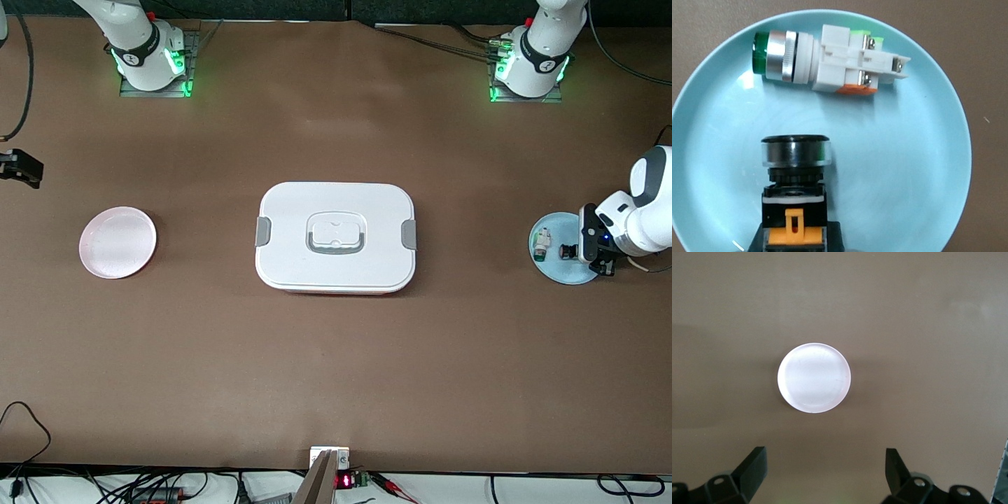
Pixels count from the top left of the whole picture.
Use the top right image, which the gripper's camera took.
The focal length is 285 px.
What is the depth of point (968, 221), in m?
0.20
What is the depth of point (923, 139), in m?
0.18
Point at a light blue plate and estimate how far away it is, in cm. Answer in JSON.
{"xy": [903, 171], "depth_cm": 18.6}
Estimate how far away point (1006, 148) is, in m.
0.20
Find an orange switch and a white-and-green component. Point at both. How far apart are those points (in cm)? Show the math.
Orange switch: at (795, 193), depth ≈ 13.1 cm
White-and-green component: at (822, 64), depth ≈ 14.5 cm
Difference in the image plane ≈ 6.4 cm
Depth difference = 14.5 − 13.1 = 1.4 cm
Distance = √(difference in the image plane² + depth difference²) = √(6.4² + 1.4²) = 6.6 cm
